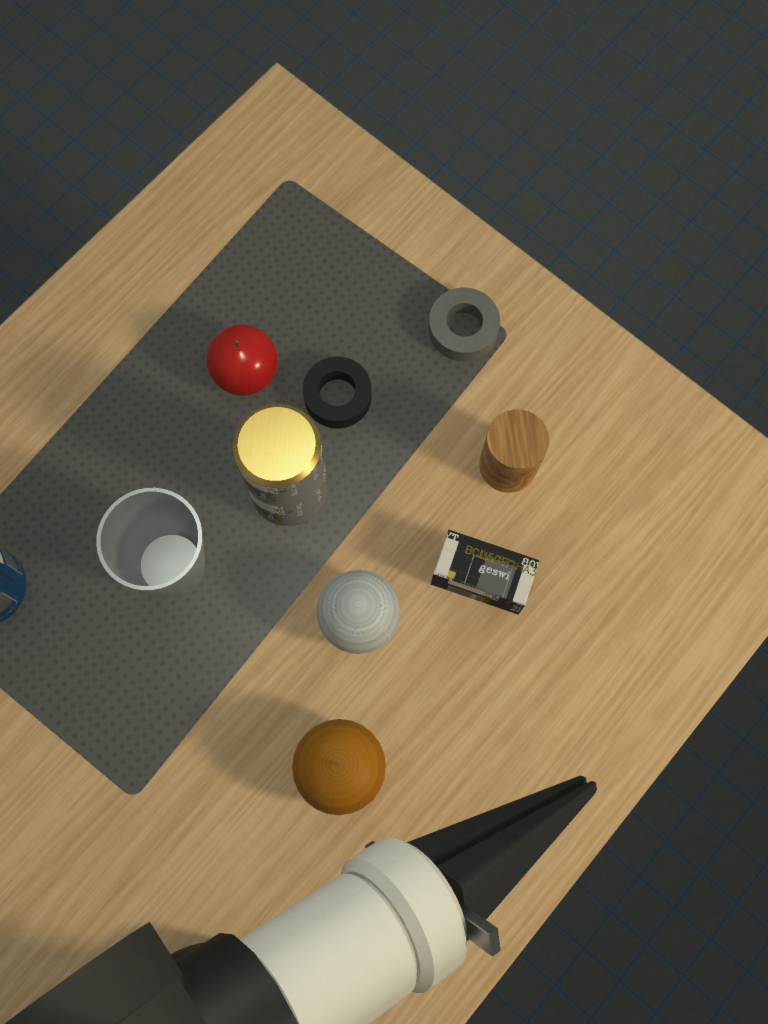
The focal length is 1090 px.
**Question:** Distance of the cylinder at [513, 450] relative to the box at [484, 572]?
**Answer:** roughly 3.9 inches

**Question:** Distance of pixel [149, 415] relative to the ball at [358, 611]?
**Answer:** roughly 10.5 inches

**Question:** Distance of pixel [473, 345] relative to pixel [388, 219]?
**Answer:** roughly 6.0 inches

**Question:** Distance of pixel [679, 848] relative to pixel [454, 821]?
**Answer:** roughly 27.6 inches

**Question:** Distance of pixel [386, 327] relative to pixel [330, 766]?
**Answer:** roughly 15.4 inches

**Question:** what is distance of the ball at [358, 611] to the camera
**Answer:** roughly 32.9 inches

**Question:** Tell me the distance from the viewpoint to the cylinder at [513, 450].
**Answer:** roughly 34.2 inches

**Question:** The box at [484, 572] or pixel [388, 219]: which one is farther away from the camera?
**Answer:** pixel [388, 219]

